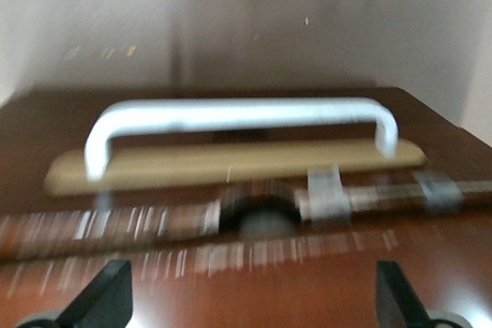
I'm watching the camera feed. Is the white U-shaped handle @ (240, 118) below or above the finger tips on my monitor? above
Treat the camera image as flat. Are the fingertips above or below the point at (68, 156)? below
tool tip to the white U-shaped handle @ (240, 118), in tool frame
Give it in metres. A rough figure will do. left: 0.01, up: 0.06 and forward: 0.05
